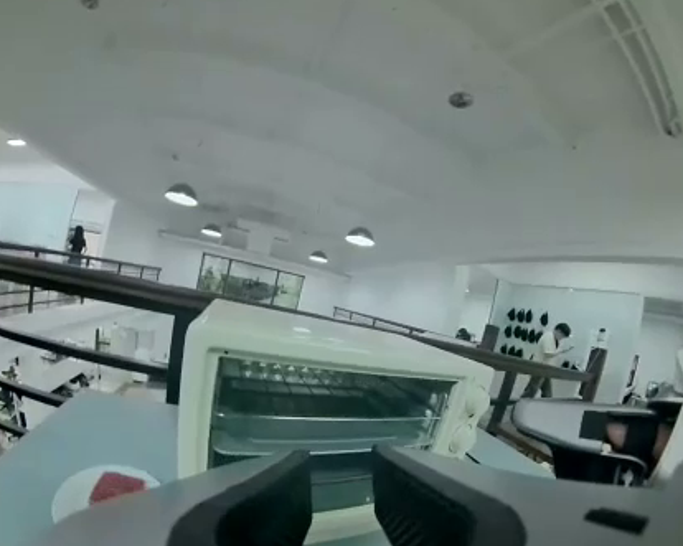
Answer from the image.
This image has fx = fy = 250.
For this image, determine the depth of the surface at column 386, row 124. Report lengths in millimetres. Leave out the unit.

3132

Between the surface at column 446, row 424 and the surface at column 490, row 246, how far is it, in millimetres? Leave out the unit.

3467

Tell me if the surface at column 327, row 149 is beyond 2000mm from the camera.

Yes.

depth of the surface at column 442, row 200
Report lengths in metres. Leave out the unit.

4.170

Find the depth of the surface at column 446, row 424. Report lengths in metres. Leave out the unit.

0.301

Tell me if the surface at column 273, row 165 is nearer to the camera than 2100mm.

No.

